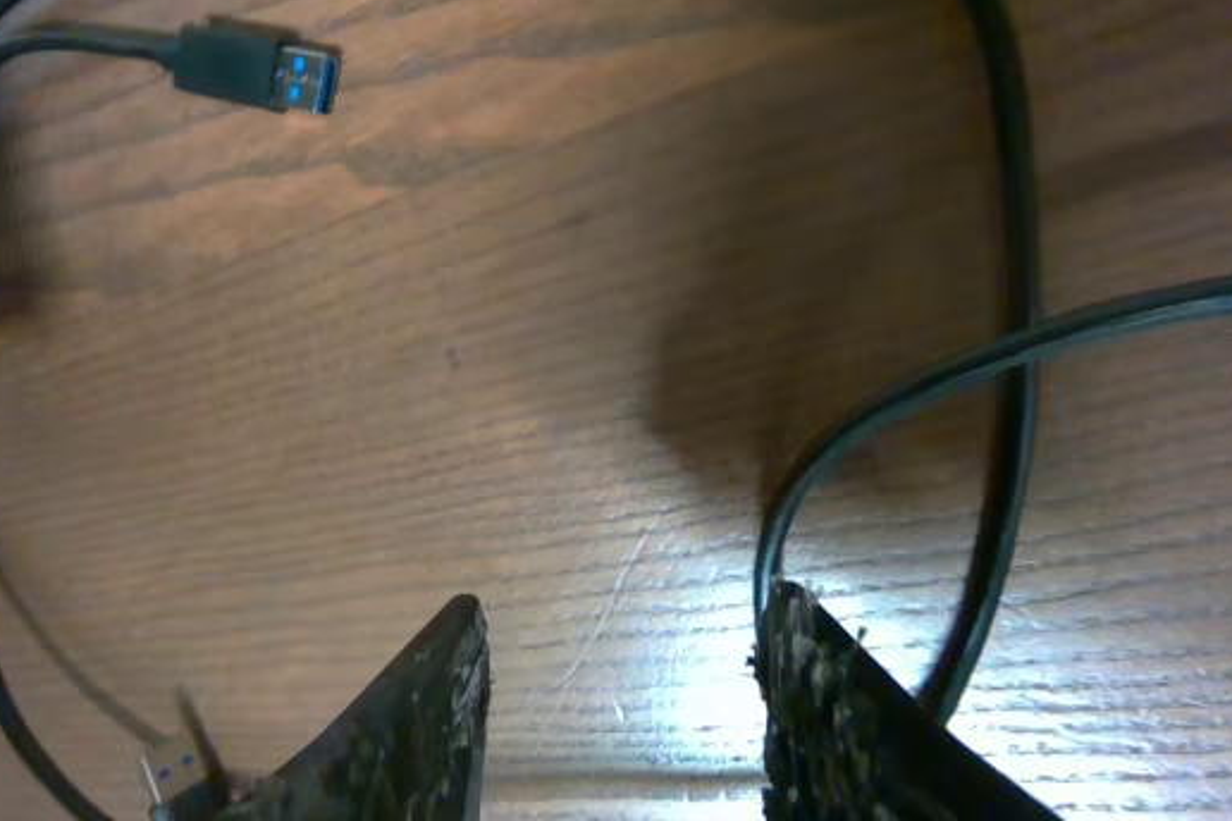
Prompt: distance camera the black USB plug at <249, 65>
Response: roughly 6.6in

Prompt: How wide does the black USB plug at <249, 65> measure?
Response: roughly 0.6in

